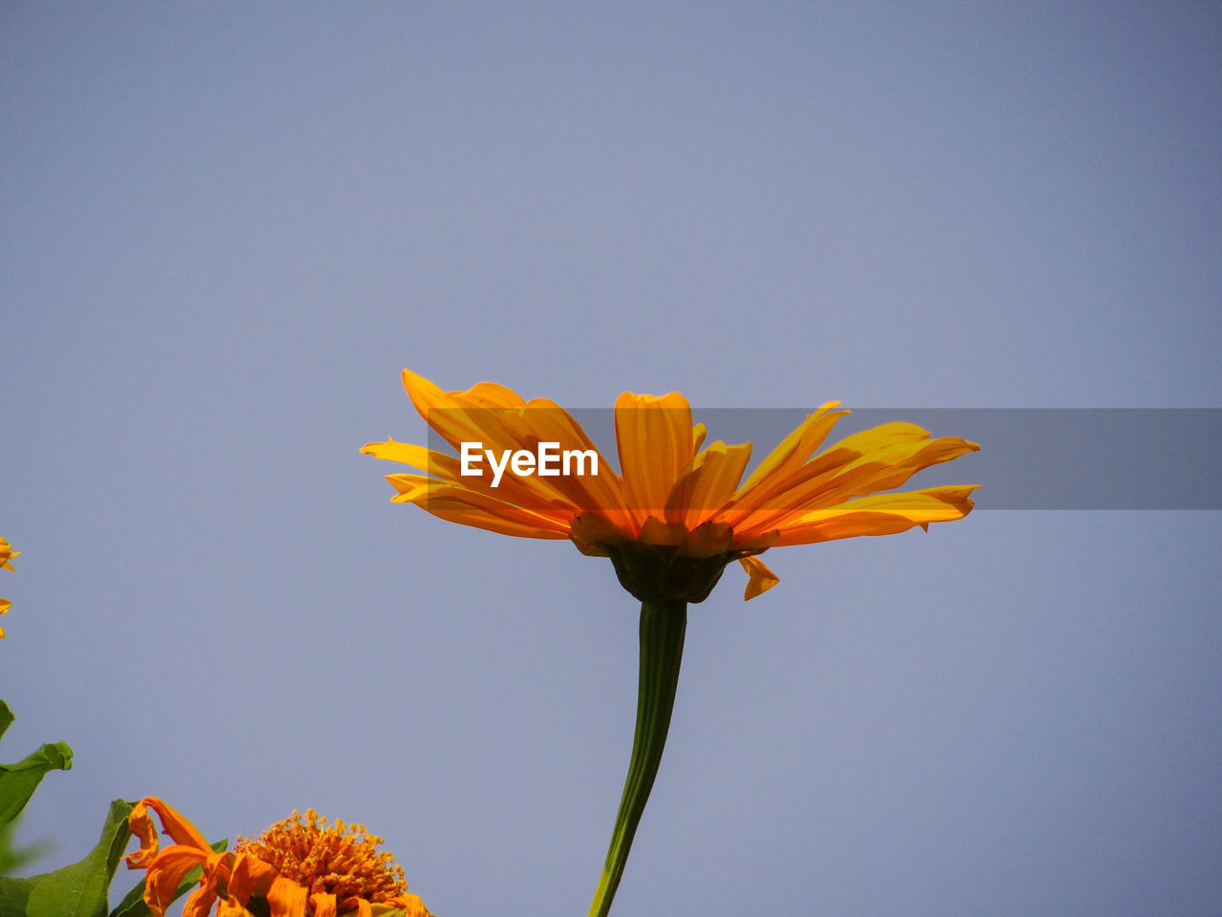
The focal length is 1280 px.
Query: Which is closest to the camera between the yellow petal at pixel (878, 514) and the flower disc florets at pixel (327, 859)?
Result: yellow petal
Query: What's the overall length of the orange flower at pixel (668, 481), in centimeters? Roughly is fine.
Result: 8
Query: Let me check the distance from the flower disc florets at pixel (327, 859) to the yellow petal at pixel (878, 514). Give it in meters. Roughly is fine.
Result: 0.10
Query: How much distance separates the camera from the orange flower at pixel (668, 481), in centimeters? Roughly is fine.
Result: 16
